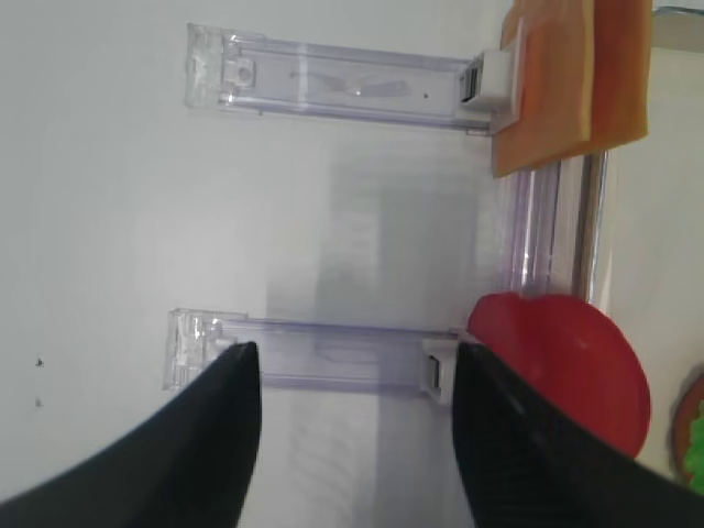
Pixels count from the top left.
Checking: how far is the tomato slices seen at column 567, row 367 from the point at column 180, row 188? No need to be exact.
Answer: Best guess: 20 cm.
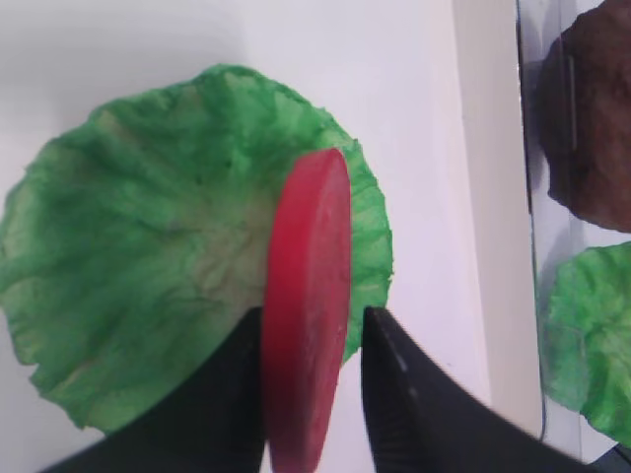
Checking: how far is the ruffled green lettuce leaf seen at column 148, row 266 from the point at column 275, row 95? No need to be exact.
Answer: Best guess: 6 cm.
